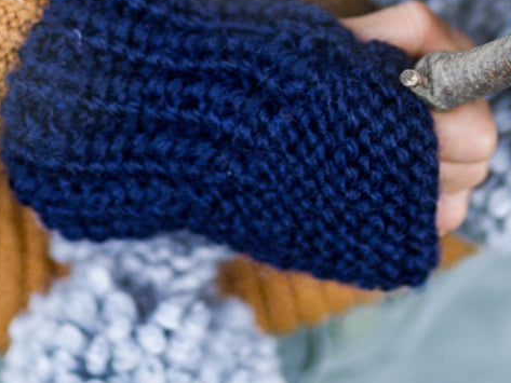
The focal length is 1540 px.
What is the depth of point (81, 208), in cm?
45.6
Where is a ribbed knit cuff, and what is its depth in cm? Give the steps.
Position in the image: (222, 128)
Edge pixels: (18, 65), (435, 194)
Span in pixels = sqrt((435 - 18)^2 + (194 - 65)^2) = 436 px
Real span: about 12.6 cm
Depth = focal length * real span / span in pixels = 1540 * 12.6 / 436 = 44.5 cm
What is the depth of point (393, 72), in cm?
44.0
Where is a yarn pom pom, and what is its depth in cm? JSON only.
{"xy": [147, 382], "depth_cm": 47.5}
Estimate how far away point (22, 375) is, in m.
0.484
